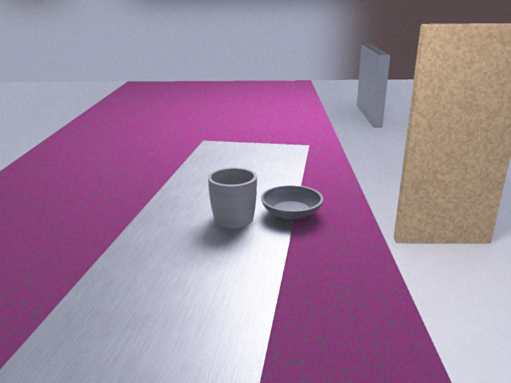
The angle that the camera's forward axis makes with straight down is 66 degrees.
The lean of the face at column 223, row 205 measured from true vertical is 4 degrees.
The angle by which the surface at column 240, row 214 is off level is 83 degrees.
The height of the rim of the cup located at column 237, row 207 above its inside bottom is 5.6cm.
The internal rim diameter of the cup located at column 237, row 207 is 5.7cm.
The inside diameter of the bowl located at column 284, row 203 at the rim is 7.9cm.
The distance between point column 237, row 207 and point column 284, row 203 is 9.6cm.
